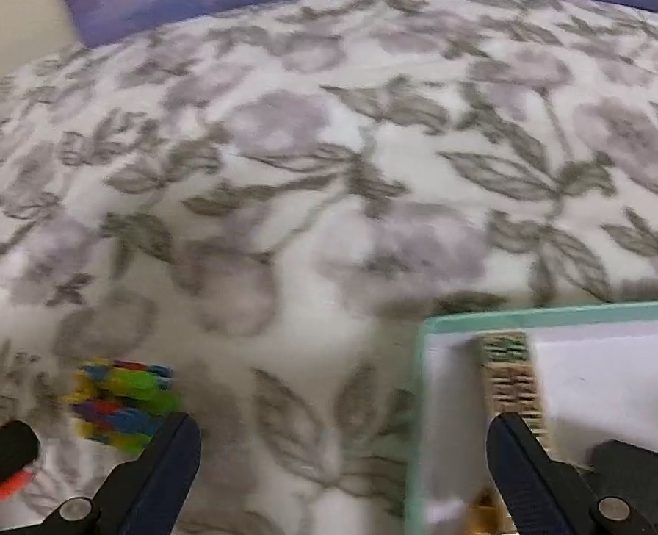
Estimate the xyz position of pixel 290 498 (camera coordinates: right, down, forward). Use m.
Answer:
(-0.016, 0.090, 0.161)

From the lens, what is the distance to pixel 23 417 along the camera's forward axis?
0.196 m

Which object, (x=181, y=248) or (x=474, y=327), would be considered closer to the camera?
(x=474, y=327)

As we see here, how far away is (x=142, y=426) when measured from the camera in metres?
0.160

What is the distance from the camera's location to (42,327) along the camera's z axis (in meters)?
0.220

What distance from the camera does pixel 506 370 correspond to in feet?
0.487

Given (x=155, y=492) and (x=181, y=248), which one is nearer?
(x=155, y=492)

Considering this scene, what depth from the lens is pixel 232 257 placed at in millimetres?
215

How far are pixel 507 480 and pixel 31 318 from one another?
10.10 inches

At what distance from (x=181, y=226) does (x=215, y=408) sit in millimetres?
98

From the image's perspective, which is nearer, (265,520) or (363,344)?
(265,520)

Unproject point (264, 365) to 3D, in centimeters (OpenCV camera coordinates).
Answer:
(-2.8, 4.2, 18.9)

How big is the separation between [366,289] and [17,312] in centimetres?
21.1

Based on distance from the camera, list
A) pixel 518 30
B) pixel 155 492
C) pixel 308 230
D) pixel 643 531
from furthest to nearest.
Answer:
pixel 518 30, pixel 308 230, pixel 155 492, pixel 643 531

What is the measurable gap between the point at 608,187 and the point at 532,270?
0.071m

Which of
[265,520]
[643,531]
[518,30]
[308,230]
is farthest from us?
[518,30]

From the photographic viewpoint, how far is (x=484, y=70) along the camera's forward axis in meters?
0.250

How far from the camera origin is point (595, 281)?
179 mm

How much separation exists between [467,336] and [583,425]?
0.062 m

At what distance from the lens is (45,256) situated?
0.239 metres

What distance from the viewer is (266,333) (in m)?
0.195

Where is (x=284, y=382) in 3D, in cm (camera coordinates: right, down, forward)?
(-1.9, 4.8, 18.4)

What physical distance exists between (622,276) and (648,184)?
66 mm
